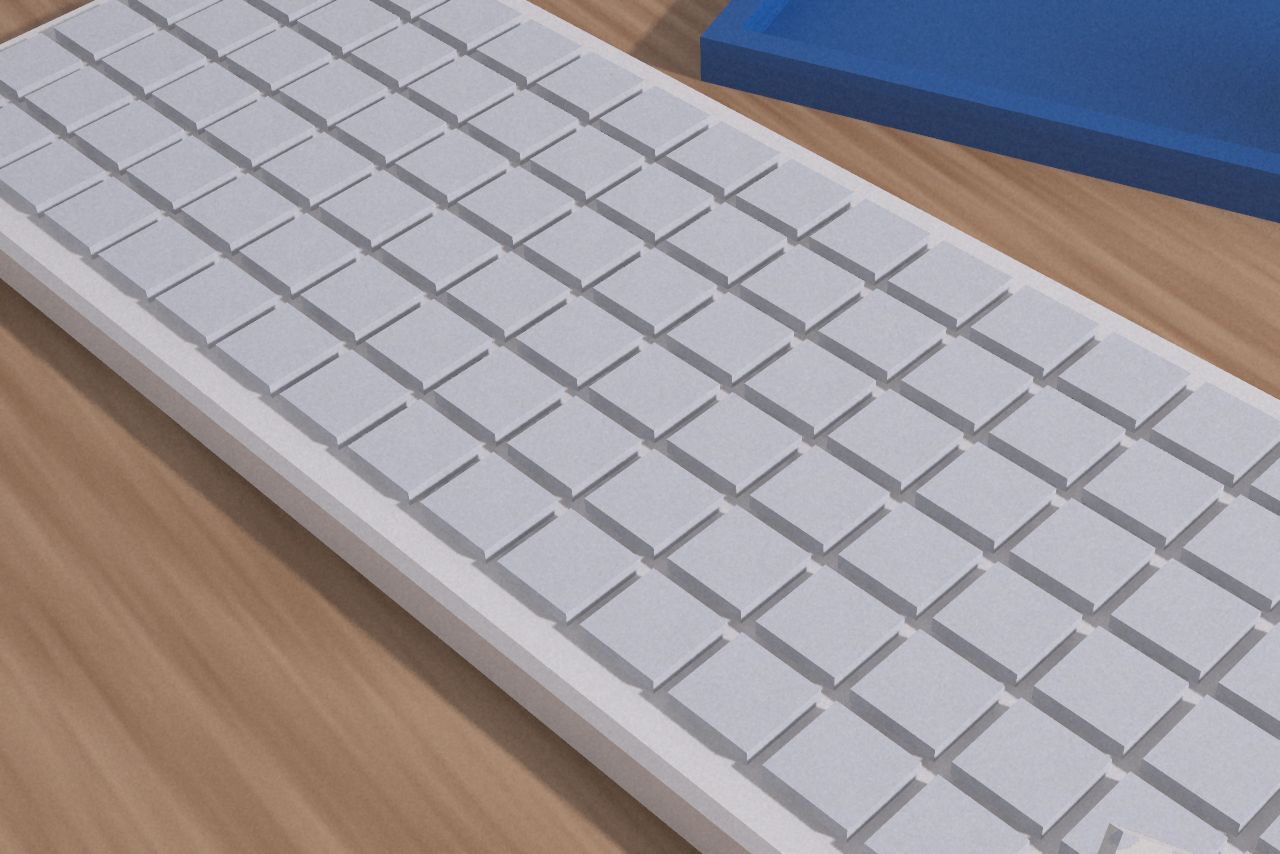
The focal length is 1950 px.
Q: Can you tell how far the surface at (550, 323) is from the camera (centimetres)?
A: The depth is 35 cm.
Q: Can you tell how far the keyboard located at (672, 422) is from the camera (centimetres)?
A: The depth is 33 cm.
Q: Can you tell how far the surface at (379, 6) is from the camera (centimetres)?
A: The depth is 43 cm.
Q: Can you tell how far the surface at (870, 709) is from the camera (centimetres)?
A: The depth is 29 cm.
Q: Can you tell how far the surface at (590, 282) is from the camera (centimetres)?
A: The depth is 36 cm.
